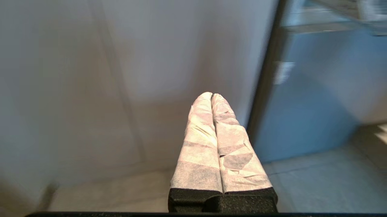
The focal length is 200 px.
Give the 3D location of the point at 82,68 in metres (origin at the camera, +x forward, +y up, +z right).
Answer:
(0.639, 0.130, -0.352)

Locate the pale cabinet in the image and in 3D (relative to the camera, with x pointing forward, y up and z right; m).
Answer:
[120, 75], at (0.686, 0.113, -0.248)

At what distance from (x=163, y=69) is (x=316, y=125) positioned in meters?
0.805

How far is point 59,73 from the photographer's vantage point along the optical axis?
0.636m

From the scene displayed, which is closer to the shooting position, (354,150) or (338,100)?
(338,100)

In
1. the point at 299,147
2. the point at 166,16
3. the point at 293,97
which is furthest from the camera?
the point at 299,147

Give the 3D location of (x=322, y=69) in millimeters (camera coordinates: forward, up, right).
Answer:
(739, 145, 481)

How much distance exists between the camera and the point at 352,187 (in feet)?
3.458

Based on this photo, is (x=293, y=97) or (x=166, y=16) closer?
(x=166, y=16)

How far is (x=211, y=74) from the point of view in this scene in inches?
29.87

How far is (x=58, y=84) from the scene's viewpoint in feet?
2.171

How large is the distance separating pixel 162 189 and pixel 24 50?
825 millimetres

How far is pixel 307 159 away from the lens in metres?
1.175

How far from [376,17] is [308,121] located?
565 mm

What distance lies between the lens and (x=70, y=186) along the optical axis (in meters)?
1.049

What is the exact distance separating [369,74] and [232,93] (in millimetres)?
559

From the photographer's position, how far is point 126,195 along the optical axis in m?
1.021

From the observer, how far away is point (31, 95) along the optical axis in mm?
665
